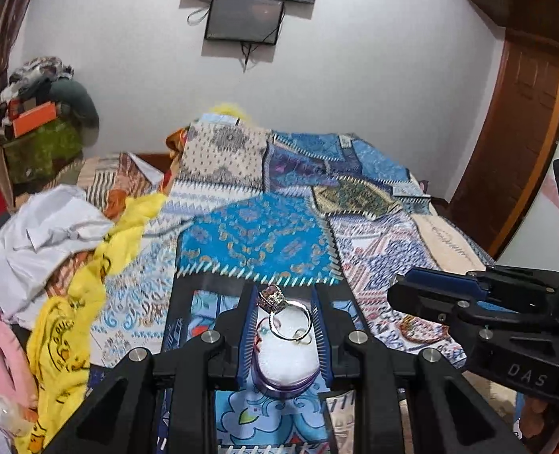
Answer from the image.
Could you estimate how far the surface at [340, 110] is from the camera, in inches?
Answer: about 56.7 inches
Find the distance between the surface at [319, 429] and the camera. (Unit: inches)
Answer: about 6.0 inches
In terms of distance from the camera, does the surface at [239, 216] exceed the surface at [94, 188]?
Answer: no
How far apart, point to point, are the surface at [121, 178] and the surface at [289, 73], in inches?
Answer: about 42.6 inches
